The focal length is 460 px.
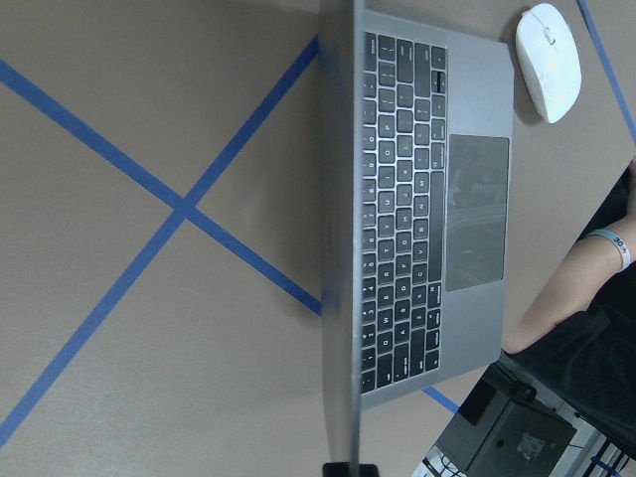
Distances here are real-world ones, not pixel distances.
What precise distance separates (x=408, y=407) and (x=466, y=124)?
0.962ft

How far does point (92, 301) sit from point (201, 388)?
111mm

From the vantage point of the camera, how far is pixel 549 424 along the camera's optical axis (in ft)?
5.16

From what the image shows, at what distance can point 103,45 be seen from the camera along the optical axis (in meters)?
0.27

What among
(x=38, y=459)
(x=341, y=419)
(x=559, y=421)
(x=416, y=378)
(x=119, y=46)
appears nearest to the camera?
(x=341, y=419)

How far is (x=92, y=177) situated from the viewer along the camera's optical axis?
0.952ft

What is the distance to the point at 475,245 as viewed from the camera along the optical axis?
0.40m

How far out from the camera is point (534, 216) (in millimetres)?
504

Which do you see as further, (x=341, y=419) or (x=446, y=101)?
(x=446, y=101)

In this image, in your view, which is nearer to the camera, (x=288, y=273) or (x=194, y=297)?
(x=194, y=297)

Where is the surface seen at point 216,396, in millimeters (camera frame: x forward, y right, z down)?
(375, -83, 126)

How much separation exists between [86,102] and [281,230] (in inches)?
6.25

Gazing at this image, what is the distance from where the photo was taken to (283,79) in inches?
13.10

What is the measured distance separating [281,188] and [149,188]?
3.80 inches

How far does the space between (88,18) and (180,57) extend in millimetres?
55

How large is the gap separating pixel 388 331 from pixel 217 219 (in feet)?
0.52

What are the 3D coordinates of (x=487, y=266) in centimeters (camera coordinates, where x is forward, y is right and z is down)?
(40.9, 15.0, 2.3)

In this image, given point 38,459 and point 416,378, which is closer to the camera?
point 38,459

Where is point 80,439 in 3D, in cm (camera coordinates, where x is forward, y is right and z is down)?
(33.1, -17.1, 14.4)

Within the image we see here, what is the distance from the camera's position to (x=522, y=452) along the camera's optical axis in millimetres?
1539

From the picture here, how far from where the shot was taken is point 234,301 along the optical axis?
14.17 inches

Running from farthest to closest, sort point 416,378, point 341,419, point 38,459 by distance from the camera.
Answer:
1. point 416,378
2. point 38,459
3. point 341,419

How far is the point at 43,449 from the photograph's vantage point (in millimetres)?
320
